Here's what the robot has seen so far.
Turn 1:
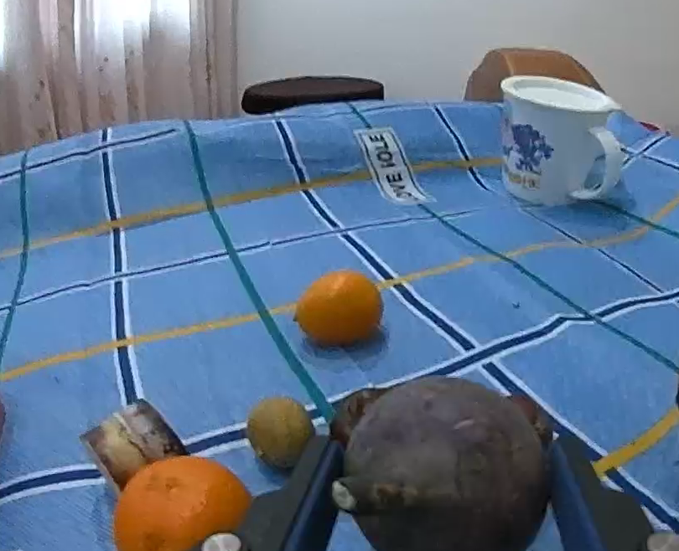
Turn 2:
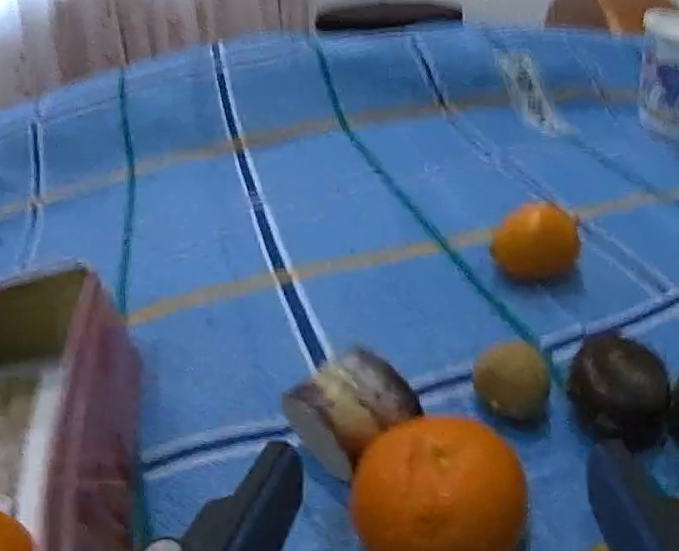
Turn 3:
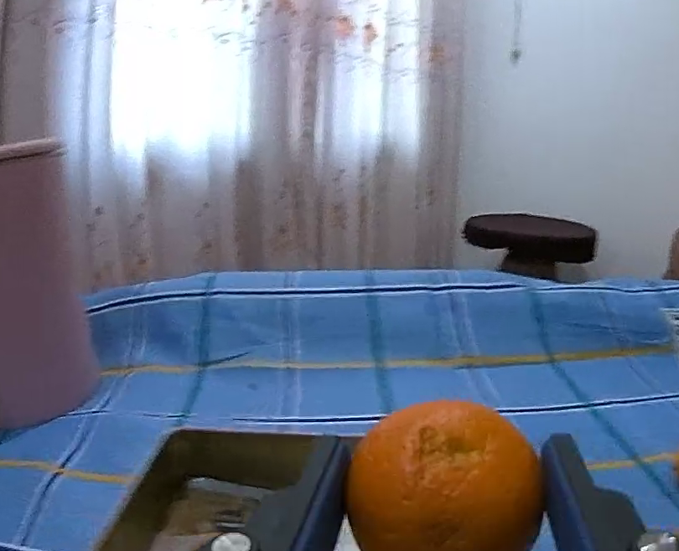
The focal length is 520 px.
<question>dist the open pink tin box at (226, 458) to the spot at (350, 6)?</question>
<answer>About 69.9 inches</answer>
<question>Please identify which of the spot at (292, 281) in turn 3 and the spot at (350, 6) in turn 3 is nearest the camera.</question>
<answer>The spot at (292, 281) in turn 3</answer>
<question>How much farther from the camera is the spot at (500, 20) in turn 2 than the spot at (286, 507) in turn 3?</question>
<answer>81.0 inches</answer>
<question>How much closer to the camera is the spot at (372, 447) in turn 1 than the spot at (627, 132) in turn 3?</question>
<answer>81.2 inches</answer>
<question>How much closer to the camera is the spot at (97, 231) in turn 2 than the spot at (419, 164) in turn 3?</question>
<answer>77.5 inches</answer>
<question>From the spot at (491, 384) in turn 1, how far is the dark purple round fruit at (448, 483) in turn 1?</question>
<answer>About 5.0 inches</answer>
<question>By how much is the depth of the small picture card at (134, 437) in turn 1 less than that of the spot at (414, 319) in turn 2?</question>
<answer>1.9 inches</answer>
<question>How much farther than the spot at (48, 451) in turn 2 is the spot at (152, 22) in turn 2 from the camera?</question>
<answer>About 49.4 inches</answer>
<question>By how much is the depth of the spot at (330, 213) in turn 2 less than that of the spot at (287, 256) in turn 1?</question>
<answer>2.0 inches</answer>
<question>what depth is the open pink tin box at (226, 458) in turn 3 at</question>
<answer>About 10.8 inches</answer>
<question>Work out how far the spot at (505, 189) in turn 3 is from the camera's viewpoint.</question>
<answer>About 100.4 inches</answer>
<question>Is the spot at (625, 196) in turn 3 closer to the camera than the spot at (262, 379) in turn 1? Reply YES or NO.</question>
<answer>NO</answer>
